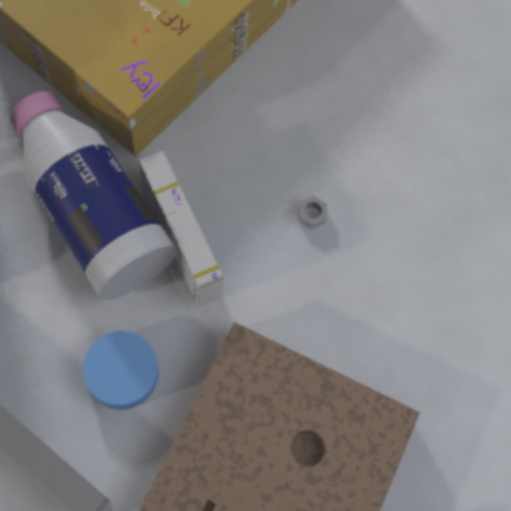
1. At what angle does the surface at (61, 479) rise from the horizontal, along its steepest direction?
about 0°
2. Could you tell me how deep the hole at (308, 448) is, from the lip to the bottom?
about 0.9 cm
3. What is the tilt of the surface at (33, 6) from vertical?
about 90°
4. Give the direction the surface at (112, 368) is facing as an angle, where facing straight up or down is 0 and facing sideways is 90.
about 0°
